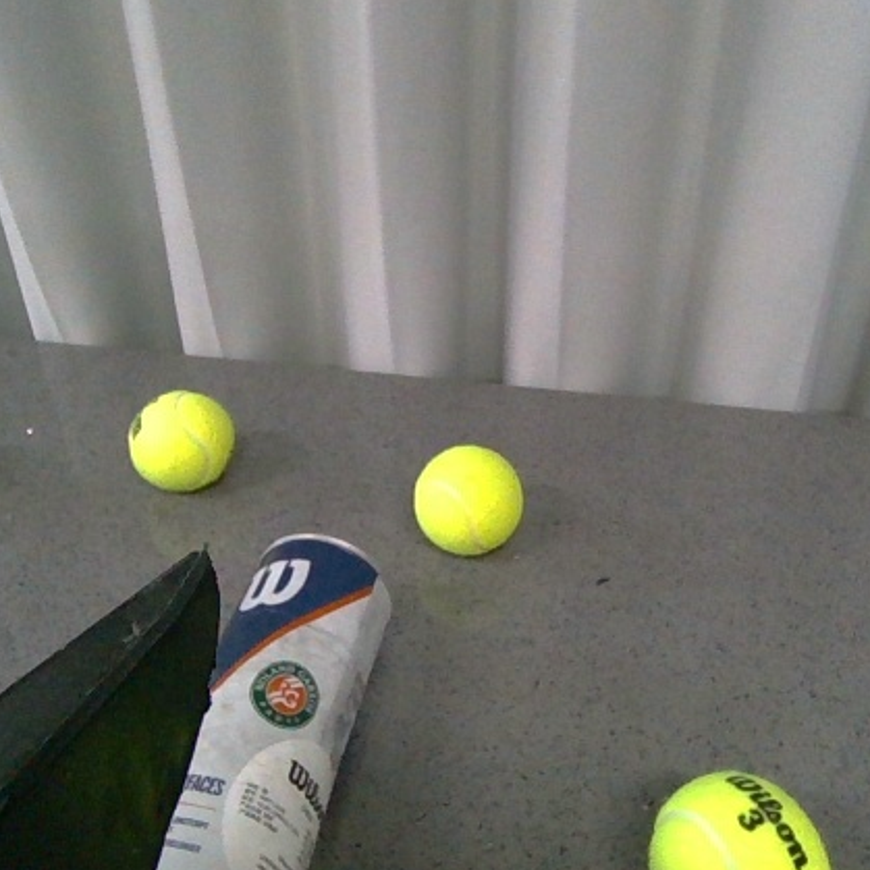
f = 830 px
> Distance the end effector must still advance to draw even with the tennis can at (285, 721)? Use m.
Roughly 0.147 m.
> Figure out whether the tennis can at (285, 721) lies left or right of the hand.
Left.
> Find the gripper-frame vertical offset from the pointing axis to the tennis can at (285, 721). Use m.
0.212 m down.
